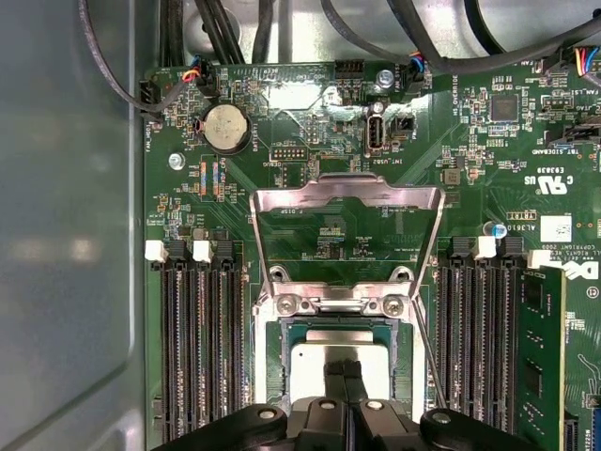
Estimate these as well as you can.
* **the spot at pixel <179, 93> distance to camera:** 0.154 m.
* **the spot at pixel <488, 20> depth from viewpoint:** 0.173 m.
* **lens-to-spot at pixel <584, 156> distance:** 0.159 m.
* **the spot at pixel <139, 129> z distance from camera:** 0.169 m.
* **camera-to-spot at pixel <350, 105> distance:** 0.165 m.
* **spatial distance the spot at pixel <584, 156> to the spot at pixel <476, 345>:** 0.094 m.
